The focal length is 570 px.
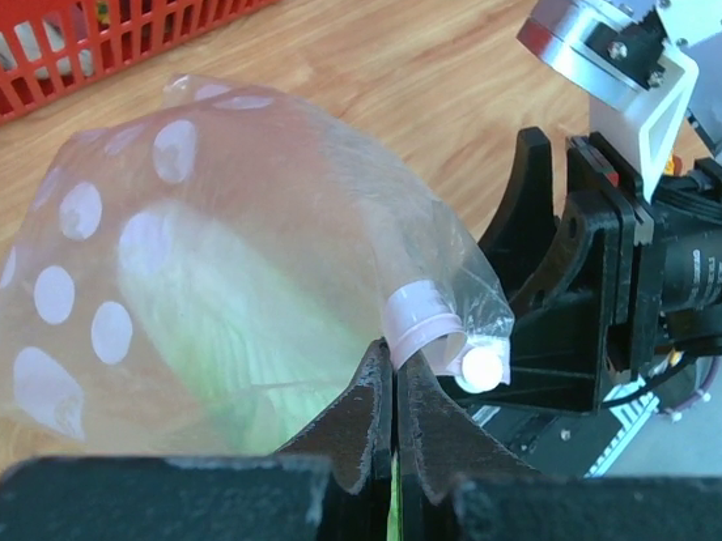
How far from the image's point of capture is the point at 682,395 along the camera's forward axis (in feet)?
1.68

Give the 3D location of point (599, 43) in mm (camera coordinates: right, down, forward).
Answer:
(78, -74, 181)

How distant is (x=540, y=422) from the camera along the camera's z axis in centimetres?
46.4

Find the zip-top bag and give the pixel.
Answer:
(165,258)

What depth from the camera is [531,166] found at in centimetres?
24.5

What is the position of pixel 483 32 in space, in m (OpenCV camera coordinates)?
(0.119, -0.231, 0.546)

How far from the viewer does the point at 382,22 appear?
514 mm

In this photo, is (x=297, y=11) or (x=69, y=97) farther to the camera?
(x=297, y=11)

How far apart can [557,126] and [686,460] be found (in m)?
0.34

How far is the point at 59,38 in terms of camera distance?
356 mm

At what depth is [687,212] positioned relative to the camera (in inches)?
8.38

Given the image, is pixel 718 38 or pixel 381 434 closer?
pixel 381 434

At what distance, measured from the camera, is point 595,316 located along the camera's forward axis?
211 mm

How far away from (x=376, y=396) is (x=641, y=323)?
15.3cm

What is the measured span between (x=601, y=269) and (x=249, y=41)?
37.6cm

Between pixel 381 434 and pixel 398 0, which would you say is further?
pixel 398 0

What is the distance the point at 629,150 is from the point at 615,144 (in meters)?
0.01

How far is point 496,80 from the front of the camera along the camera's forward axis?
53.6 cm
